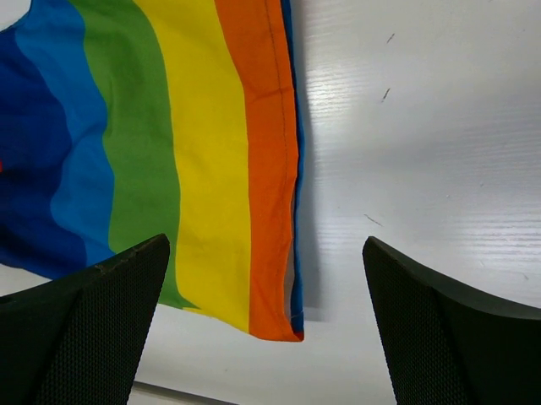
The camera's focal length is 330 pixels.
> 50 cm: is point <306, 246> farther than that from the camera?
no
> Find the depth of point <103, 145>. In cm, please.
about 30.9 cm
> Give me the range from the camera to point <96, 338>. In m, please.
about 0.091 m
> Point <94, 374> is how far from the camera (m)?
about 0.090 m
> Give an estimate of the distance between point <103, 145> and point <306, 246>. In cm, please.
about 21.1 cm
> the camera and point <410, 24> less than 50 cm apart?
yes
